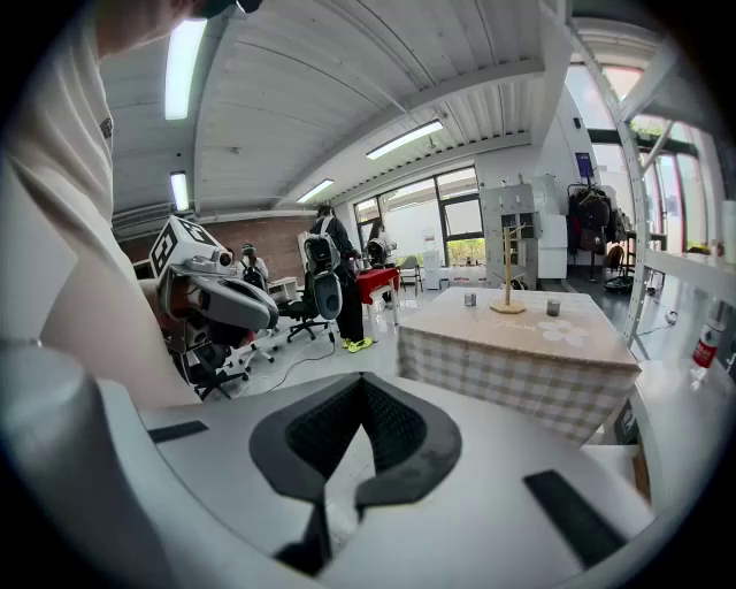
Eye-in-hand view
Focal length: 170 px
1. Find the depth of the spot at (449, 329). In m, please.
0.57 m.
2. Find the depth of the spot at (244, 222). In m, please.
3.76 m.
3. Find the depth of the spot at (495, 356). In m, please.
0.42 m.
4. Find the depth of the spot at (493, 190). In m, please.
2.27 m.
5. Find the depth of the spot at (393, 231). In m, please.
4.54 m.
6. Find the depth of the spot at (290, 243). In m, please.
4.72 m.
7. What distance separates the spot at (237, 356) from the camera? In m, please.
2.01 m.
